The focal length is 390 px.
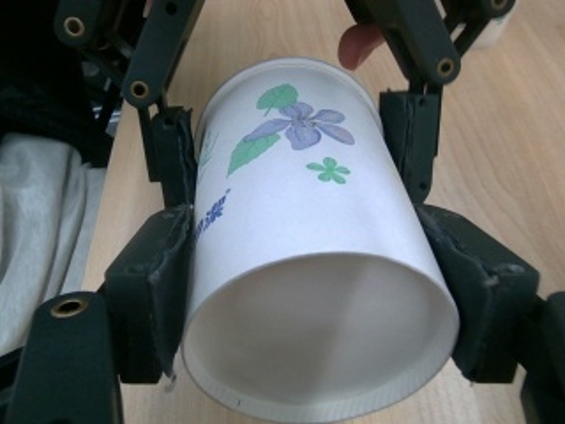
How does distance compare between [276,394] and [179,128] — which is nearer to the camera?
[276,394]

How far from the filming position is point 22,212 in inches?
9.15

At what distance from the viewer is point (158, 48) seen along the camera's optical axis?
0.346 feet

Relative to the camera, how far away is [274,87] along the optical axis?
97mm

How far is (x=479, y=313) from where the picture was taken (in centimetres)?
6.9

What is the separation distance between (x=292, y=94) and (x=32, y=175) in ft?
0.774

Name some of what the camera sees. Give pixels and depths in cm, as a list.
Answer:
- cup (313,257): 6.4 cm

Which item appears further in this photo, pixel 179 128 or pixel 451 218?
pixel 179 128

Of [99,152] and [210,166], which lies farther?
[99,152]

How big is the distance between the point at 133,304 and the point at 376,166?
0.181 ft

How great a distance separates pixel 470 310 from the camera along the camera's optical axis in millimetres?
71

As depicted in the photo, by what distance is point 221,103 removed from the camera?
0.105 meters

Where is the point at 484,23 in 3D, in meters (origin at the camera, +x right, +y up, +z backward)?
(0.061, 0.056, -0.116)

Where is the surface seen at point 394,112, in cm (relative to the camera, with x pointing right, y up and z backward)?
(3.5, 3.2, -12.3)

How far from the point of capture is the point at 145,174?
0.864 feet

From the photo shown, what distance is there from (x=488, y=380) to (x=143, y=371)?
0.064 m

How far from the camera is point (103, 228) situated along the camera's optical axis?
24.2cm

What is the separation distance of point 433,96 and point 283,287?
84 millimetres
